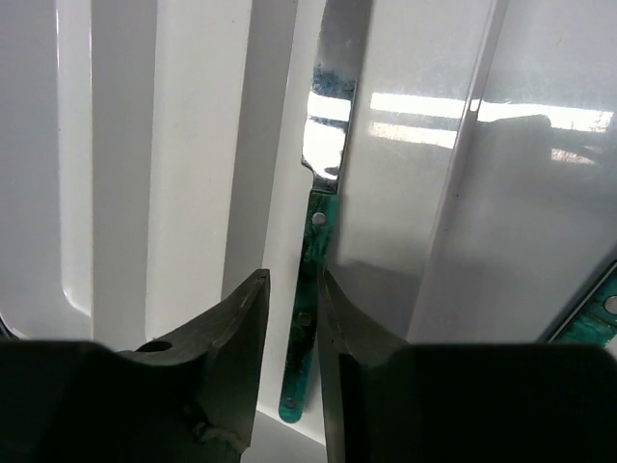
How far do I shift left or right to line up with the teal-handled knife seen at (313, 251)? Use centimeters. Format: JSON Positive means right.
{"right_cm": 0.8}
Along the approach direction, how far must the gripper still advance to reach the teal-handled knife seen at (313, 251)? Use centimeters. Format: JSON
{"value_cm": 1.4}
